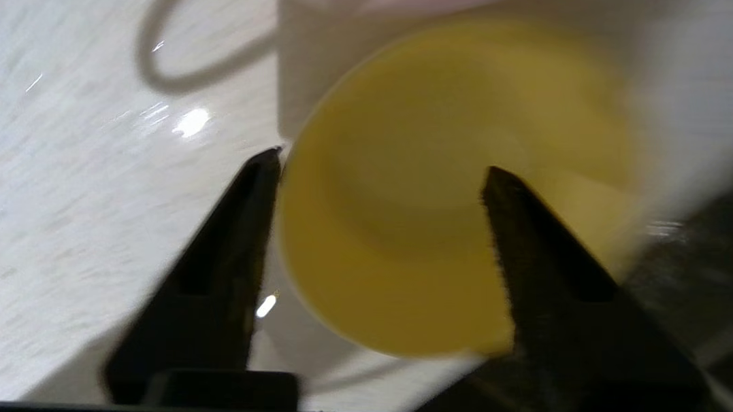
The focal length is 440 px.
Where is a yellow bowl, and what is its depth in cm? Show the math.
Position in the image: (490, 92)
Opposite edges: (450, 23), (460, 351)
Size in pixels = √((460 - 450)² + (351 - 23)²) = 328 px
Actual size ≈ 12.4 cm
Distance = focal length · actual size / size in pixels = 440 · 12.4 / 328 = 16.6 cm
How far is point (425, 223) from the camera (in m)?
0.200
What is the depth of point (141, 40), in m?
0.158
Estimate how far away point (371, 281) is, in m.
0.185
